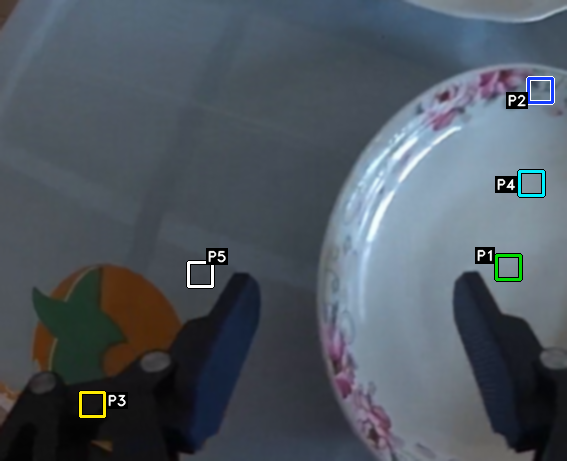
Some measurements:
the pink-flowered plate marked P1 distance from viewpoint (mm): 144
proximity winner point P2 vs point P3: point P3
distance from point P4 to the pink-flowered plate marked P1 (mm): 38
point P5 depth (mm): 154
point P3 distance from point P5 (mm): 83
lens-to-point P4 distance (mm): 146
